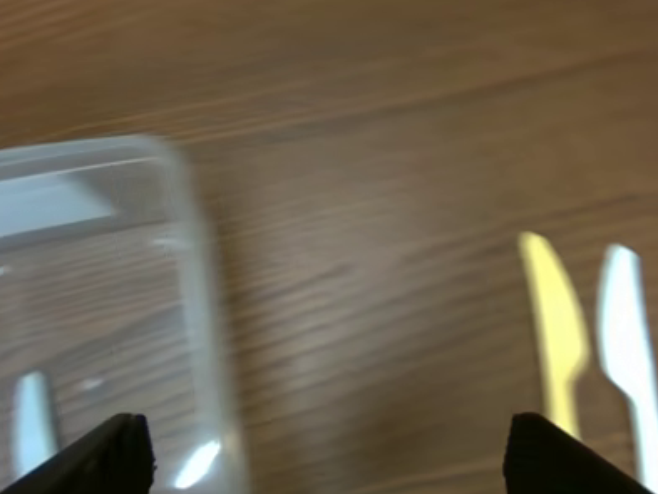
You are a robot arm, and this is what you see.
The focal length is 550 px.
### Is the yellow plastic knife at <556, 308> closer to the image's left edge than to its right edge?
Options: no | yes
no

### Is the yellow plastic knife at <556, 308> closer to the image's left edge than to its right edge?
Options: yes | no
no

